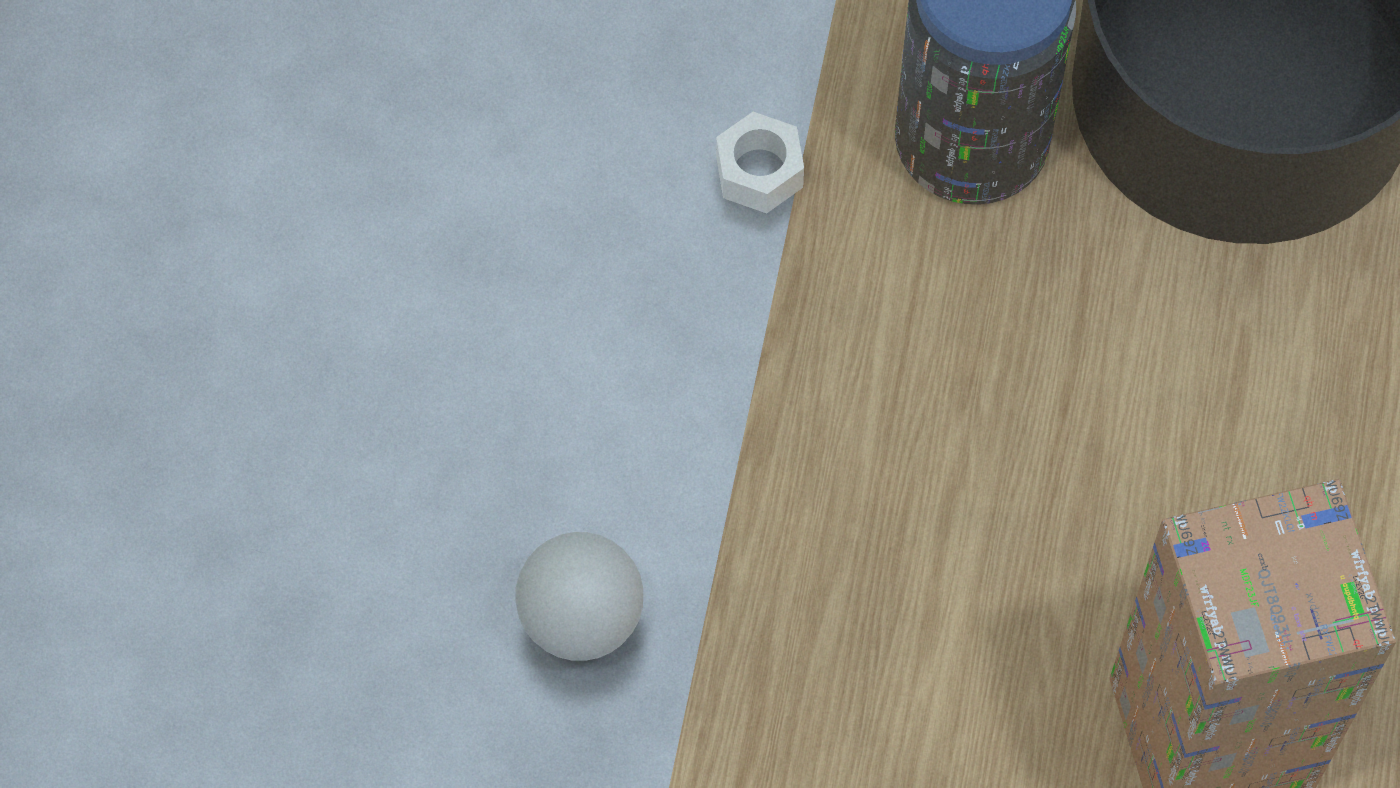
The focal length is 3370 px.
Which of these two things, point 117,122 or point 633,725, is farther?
point 117,122

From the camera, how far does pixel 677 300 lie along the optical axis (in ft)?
5.185

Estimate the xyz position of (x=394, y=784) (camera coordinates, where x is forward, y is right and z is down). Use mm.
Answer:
(1485, -135, 172)

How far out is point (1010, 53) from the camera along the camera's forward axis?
1.469 meters

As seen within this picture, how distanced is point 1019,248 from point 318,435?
0.340m

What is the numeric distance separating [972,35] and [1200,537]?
26.8 centimetres

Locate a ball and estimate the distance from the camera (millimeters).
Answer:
[579, 596], 1462 millimeters

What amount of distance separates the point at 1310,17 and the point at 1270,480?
244mm

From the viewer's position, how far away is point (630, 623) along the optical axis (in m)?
1.478

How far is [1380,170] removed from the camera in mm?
1564

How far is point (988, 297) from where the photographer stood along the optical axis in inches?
62.21

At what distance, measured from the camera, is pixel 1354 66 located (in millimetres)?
1625

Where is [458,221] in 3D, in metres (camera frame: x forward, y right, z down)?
(1.597, -0.114, -0.082)

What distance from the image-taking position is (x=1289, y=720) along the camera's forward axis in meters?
1.371

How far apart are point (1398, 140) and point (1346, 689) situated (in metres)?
0.309

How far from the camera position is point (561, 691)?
4.929 feet
